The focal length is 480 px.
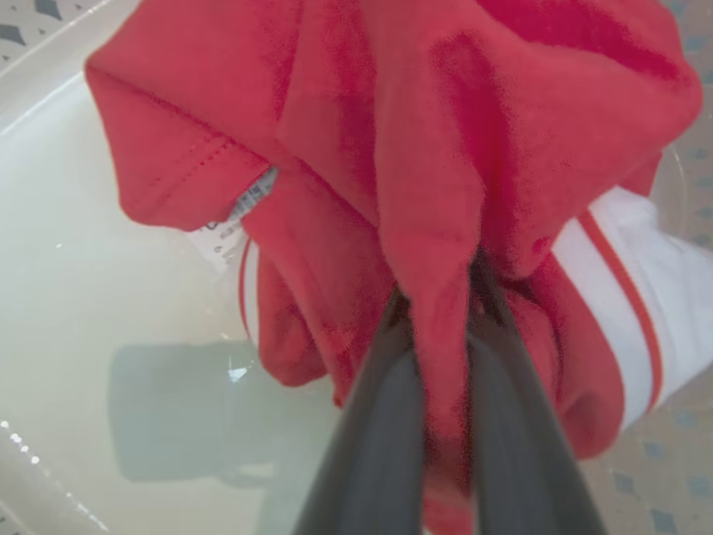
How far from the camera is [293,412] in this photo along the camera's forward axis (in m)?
0.182

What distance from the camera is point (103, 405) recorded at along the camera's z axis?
0.606 ft

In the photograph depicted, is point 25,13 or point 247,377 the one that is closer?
point 25,13

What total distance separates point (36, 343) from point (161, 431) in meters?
0.051

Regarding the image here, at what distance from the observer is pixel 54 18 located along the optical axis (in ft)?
0.477

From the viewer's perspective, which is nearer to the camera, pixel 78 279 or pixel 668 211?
pixel 668 211

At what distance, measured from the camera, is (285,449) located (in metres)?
0.182

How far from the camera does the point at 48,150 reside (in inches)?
6.70

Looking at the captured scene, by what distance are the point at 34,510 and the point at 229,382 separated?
0.068 metres

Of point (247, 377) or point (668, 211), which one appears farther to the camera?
point (247, 377)

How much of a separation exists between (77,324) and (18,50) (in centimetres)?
8.8

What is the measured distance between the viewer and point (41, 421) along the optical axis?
0.184 m

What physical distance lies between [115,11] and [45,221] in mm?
73

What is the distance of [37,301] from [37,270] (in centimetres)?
1.0

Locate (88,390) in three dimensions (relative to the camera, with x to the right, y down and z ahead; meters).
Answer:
(-0.089, 0.041, 0.184)

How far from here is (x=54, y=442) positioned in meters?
0.184

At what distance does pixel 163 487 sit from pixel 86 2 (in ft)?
0.519

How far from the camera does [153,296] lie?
0.180m

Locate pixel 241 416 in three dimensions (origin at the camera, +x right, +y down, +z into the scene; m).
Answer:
(-0.039, 0.052, 0.183)

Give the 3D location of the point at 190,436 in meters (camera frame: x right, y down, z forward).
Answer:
(-0.056, 0.058, 0.185)

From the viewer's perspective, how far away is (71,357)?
0.601ft
